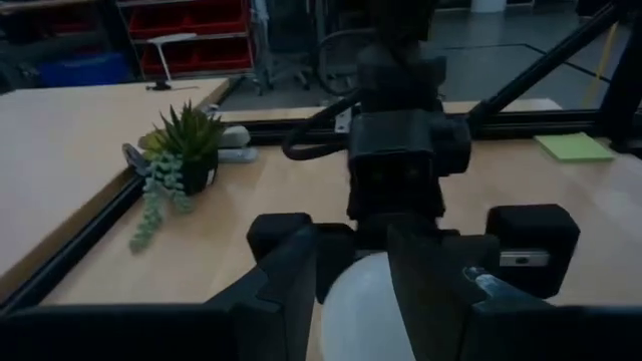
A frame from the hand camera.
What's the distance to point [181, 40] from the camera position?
2784 mm from the camera.
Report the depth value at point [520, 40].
Its depth is about 3578 mm.
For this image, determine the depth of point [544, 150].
The camera is 490 mm from point [544, 150].
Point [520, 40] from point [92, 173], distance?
About 4291 mm apart.
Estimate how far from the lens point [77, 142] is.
The camera is 633 mm from point [77, 142].
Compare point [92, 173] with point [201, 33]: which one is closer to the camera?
Point [92, 173] sits closer.
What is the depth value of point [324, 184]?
Depth: 461 mm.
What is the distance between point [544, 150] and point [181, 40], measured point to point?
Approximately 3020 mm.
